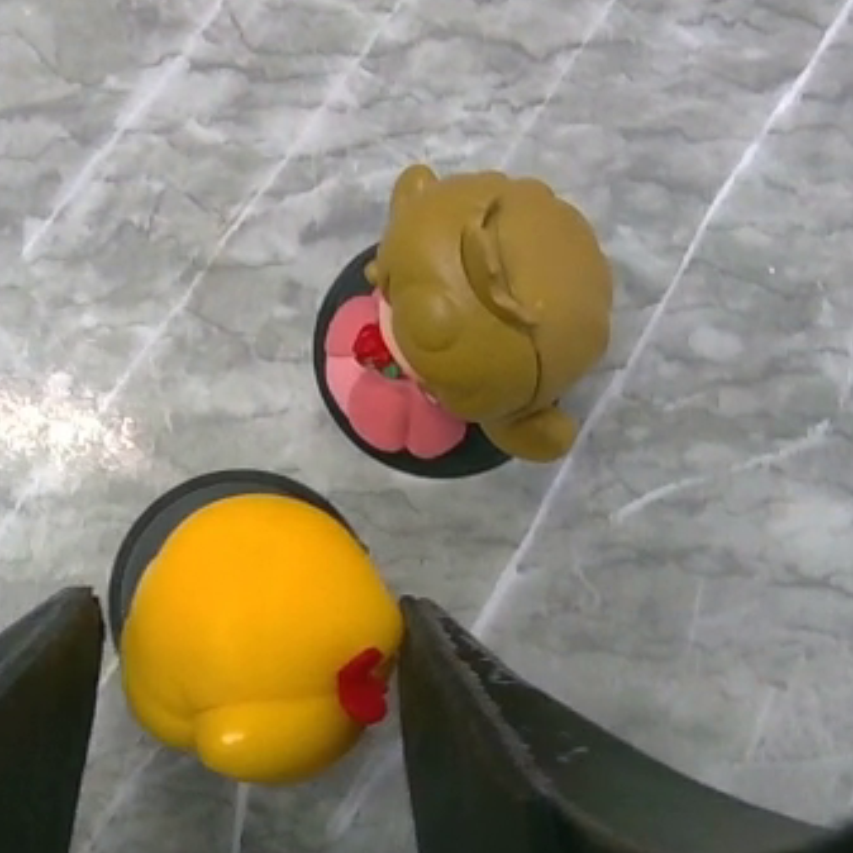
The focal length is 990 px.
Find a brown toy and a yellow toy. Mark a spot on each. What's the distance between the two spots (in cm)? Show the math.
Brown toy: at (482, 322), depth ~ 12.9 cm
Yellow toy: at (251, 613), depth ~ 12.2 cm
Gap in the image plane ~ 4.8 cm
Depth gap = 12.9 - 12.2 = 0.7 cm
Straight-line distance = sqrt(gap in the image plane**2 + depth gap**2) = sqrt(4.8**2 + 0.7**2) = 4.9 cm
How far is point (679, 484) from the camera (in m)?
0.185
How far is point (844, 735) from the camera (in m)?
0.181
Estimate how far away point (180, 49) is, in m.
0.190
